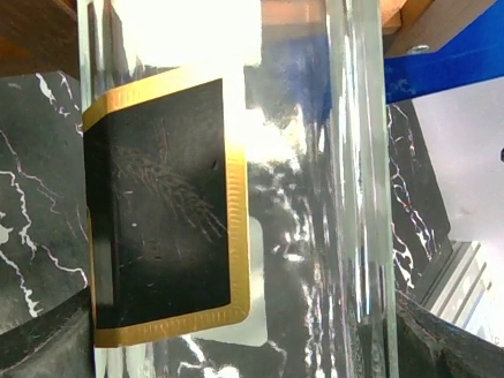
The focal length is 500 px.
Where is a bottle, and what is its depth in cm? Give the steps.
Position in the image: (238, 173)
Endpoints: (91, 228), (390, 214)
Apparent size = √((390 − 91)² + (228 − 214)²) = 299 px
True size ≈ 6.3 cm
Distance from the camera = focal length × true size / apparent size = 500 × 6.3 / 299 = 10.5 cm
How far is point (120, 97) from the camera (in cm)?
10.1
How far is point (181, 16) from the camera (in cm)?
10.1
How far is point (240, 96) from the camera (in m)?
0.100
